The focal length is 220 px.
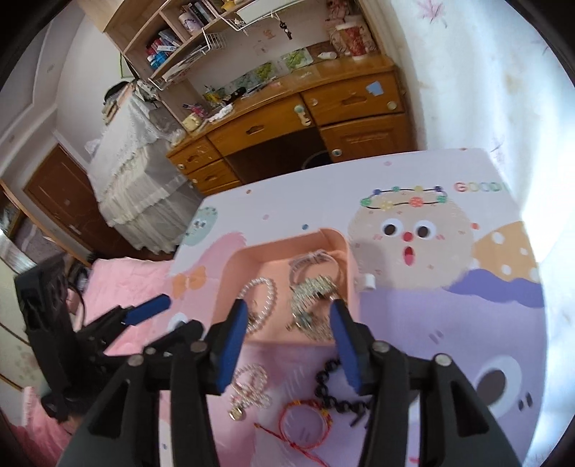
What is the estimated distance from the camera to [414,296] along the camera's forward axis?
0.207 metres

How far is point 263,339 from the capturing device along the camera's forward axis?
0.264m

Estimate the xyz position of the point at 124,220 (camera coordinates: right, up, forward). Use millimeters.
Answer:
(-1490, 246, 1578)

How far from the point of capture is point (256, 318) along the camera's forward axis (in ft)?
0.930

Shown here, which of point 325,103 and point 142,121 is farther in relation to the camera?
point 142,121

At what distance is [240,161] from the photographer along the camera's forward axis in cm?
106.4

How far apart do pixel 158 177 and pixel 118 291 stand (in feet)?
2.296

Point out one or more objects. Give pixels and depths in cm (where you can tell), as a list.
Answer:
- peach tray (234, 266): 31.2 cm
- gold pendant (237, 413): 21.6 cm
- rhinestone hair comb (311, 302): 23.9 cm
- red string bracelet (306, 428)
- black bead bracelet (325, 381)

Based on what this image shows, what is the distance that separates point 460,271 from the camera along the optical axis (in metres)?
0.192

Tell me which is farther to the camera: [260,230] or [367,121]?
[367,121]

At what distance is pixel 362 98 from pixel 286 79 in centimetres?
41.4

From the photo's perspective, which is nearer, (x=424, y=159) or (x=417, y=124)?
(x=424, y=159)

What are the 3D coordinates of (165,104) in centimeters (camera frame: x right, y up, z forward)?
(-74.5, 86.3, 96.4)

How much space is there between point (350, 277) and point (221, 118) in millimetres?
928

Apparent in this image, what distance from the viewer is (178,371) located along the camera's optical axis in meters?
0.060

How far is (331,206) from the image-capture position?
335 millimetres

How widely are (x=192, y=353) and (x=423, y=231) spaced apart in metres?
0.275

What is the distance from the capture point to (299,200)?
376 millimetres
